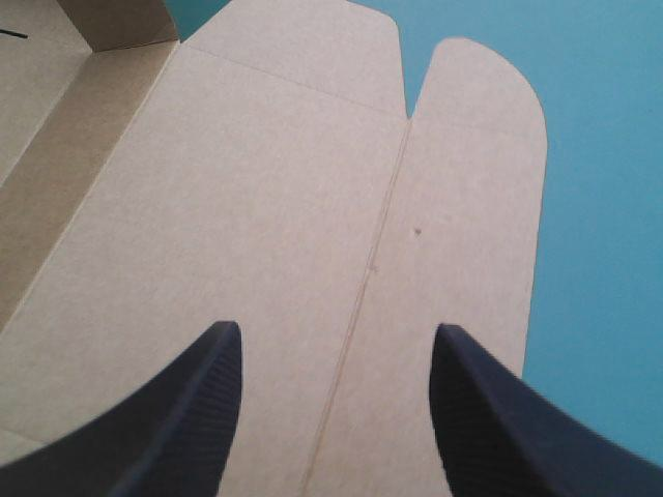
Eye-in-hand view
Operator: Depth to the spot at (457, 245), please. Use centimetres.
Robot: 33.2cm
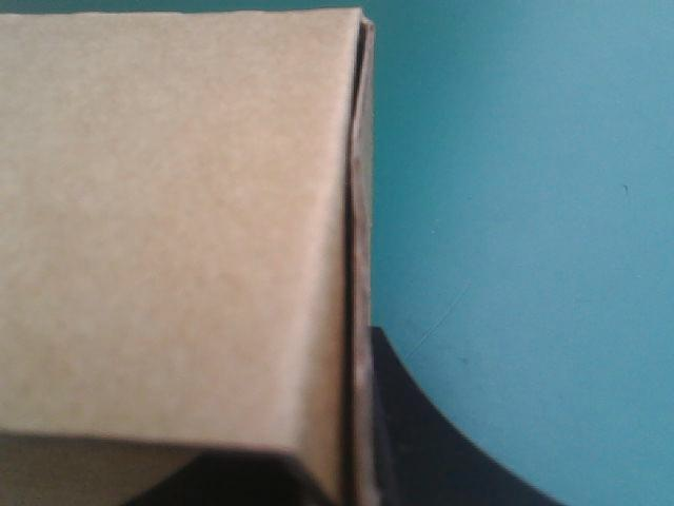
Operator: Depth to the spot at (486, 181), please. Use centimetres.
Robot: 27.9cm
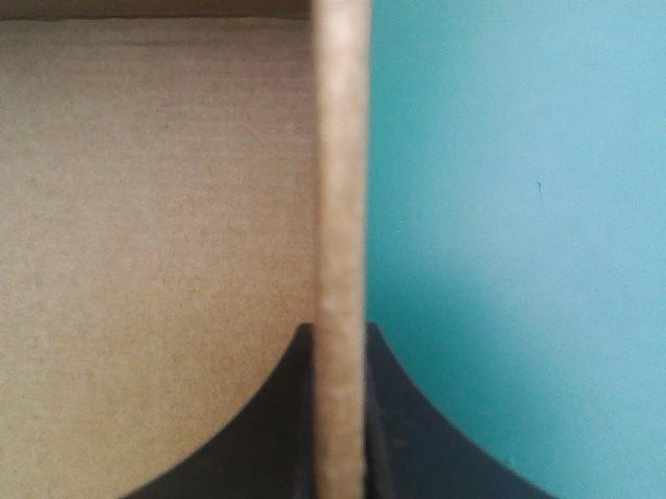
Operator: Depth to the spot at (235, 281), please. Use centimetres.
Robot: 15.9cm
